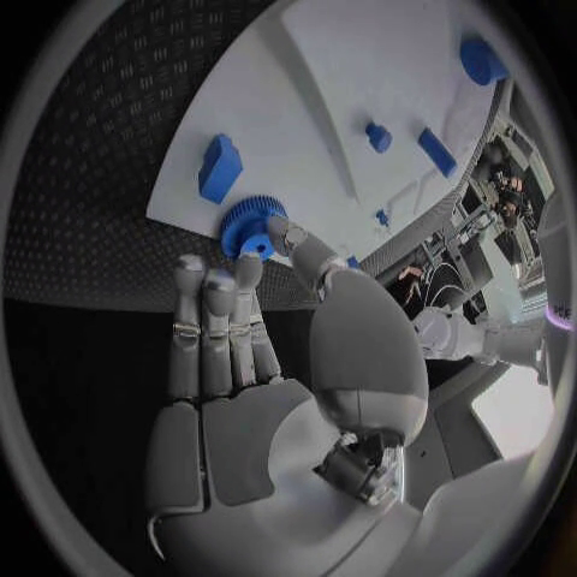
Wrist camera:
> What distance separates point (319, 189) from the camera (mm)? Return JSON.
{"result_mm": 128}
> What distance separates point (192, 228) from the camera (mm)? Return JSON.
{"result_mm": 110}
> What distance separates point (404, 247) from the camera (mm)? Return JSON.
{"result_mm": 460}
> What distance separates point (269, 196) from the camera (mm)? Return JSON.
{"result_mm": 117}
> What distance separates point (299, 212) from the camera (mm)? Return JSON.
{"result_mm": 144}
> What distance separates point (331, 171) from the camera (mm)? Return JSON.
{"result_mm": 115}
